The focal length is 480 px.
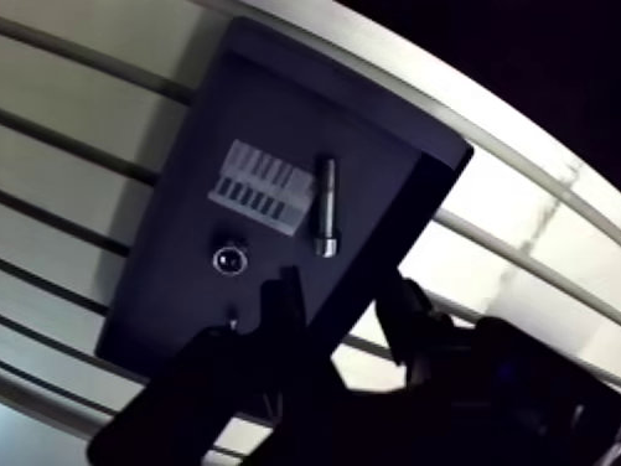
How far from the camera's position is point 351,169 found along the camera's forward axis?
24.0 cm

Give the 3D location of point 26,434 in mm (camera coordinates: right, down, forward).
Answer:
(-237, 174, 326)

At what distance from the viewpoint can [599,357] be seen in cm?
33.2

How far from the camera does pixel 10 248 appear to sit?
256mm

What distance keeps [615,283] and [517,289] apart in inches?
3.51

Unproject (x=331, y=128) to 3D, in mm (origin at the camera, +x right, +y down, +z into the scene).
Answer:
(11, -51, 230)

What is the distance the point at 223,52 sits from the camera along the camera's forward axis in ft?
0.611

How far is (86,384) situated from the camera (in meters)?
0.313

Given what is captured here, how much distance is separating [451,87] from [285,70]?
0.091 metres

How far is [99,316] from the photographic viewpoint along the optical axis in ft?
0.928

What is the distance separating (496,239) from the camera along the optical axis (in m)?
0.278

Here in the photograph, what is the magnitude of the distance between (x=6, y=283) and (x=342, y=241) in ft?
0.720

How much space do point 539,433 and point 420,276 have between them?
0.184 metres

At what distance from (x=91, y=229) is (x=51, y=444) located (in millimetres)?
218

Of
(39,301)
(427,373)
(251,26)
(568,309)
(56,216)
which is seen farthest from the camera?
(568,309)

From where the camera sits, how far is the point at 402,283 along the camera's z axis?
0.535ft

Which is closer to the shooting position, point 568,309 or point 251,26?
point 251,26

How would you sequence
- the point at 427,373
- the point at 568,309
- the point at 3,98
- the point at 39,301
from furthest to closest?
the point at 568,309 > the point at 39,301 > the point at 3,98 > the point at 427,373

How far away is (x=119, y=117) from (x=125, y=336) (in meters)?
0.137

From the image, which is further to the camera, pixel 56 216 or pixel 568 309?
pixel 568 309

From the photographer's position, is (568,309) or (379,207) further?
(568,309)

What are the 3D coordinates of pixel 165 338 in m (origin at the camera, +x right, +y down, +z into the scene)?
(-0.091, 0.067, 0.285)

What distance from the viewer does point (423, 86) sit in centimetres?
22.8
